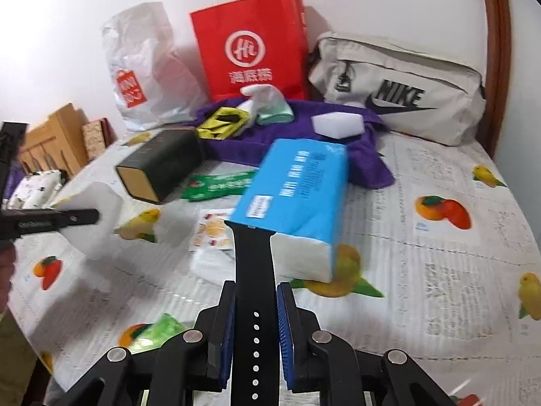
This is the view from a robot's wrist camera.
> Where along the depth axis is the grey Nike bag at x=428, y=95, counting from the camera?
Looks like 32.0 cm.
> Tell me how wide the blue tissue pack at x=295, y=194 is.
It measures about 8.7 cm.
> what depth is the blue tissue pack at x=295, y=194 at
About 20.8 cm.
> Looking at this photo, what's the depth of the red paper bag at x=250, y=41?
It's roughly 41.1 cm from the lens.
